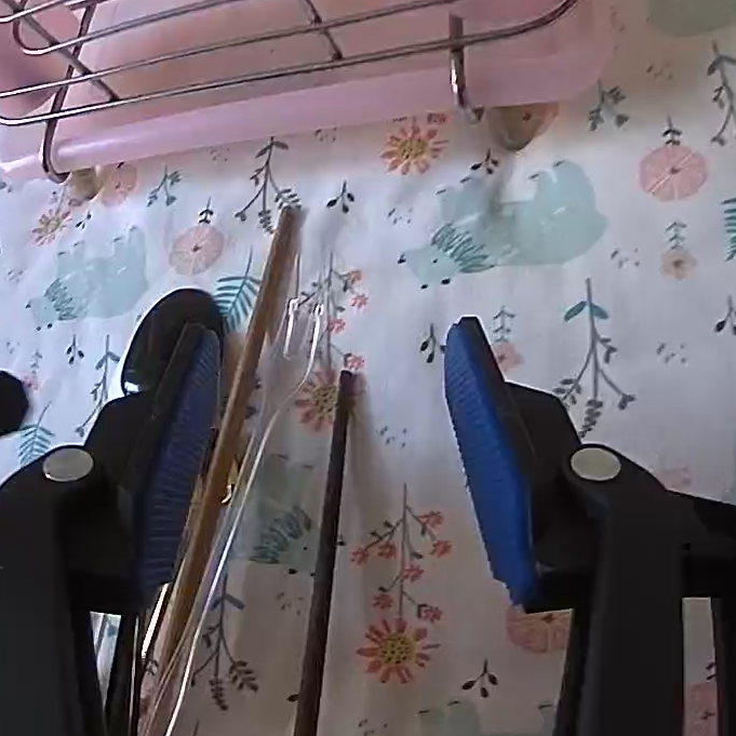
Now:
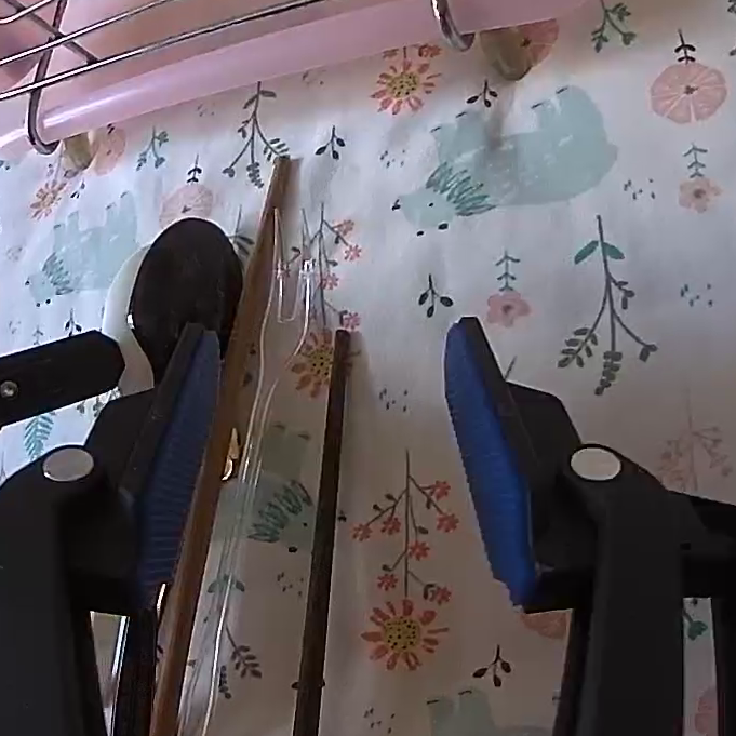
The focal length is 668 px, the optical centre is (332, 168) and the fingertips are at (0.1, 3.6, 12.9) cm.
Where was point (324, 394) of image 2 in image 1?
[327, 429]
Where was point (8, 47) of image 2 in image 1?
[31, 76]
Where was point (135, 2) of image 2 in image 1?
[166, 50]
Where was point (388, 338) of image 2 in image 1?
[390, 380]
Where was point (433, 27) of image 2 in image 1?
[449, 99]
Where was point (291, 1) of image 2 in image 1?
[317, 64]
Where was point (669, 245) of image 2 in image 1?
[649, 308]
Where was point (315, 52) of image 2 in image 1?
[333, 112]
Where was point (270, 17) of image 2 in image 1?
[295, 77]
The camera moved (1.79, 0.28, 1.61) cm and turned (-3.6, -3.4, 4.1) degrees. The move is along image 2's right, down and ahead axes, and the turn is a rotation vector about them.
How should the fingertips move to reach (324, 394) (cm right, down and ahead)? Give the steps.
In image 1: (327, 429)
Lens distortion: small
With the camera's turn undone = (327, 429) rotated by (3.6, 3.4, -4.1) degrees = (383, 381)
Parallax in x = 383 - 324 = 59 px
Pixels from centre = 383 - 332 = 51 px
Depth = (focal length · move right - pixels from centre · move ahead) / parallax = (668 · 1.79 - 51 · 1.61) / 59 = (1195.72 - 82.11) / 59 = 1113.61 / 59 = 18.9 cm
Right of the camera ≈ -0.3 cm
Down from the camera ≈ 6.7 cm
From the fingertips = (right, down, depth) - fingertips = (-0.3, 6.7, 18.9) - (0.1, 3.6, 12.9) = (-0.4, 3.1, 6.0) cm
Is that point where the fingertips would close? no
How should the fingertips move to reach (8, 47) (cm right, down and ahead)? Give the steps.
In image 1: (31, 76)
Lens distortion: too large to triangulate
Depth by eye ≈ 24.4 cm
Right of the camera ≈ -13.1 cm
Down from the camera ≈ -4.9 cm
From the fingertips = (right, down, depth) - fingertips = (-13.1, -4.9, 24.4) - (0.1, 3.6, 12.9) = (-13.2, -8.5, 11.5) cm
Is that point where the fingertips would close? no
